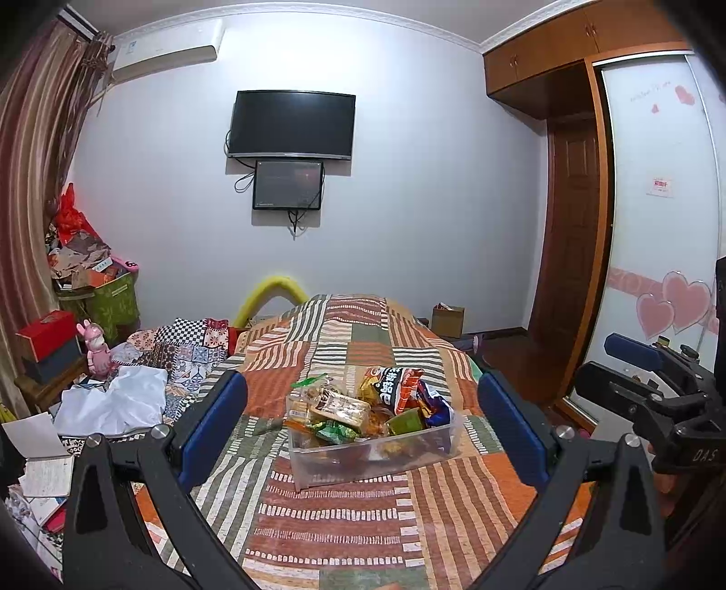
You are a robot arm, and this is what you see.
Input: How far into the scene is the patchwork bedspread at 344,521, counting from the camera? Not visible? Then just say "N/A".
Output: ~0.25 m
Input: Where in the image can you see a brown packet? Not visible? Then just say "N/A".
Output: 340,406
Input: Based on this photo, what's the distance between pixel 221,95 and pixel 537,207?
Output: ~2.59 m
Input: At what distance from the camera does pixel 311,179 appear?
Output: ~1.48 m
